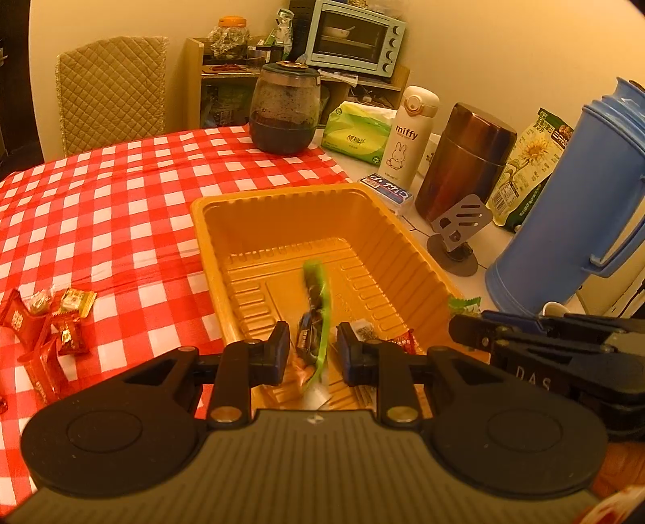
Ranking the white bottle at [407, 137] and the orange tray at [274, 194] by distance from the camera, which comes out farther?
Answer: white bottle
Which is farther from the spot the photo was taken from, the grey phone stand at [456, 242] or pixel [265, 52]?
Answer: pixel [265, 52]
Tell me if the dark jar at [284, 113] is farther away than the brown flask at [464, 161].
Answer: yes
Estimate the camera's range to pixel [400, 255]. Use inches. Number only.
Answer: 12.4
Pixel [115, 310] or pixel [259, 431], which one's closer?
Answer: pixel [259, 431]
Roughly how far is pixel [404, 52] from the orange tray at [274, 194] in the actual scene, in inches? Number only.
Answer: 48.7
Work out which of pixel [404, 52] and pixel [471, 212] is closer to the camera.
Answer: pixel [471, 212]
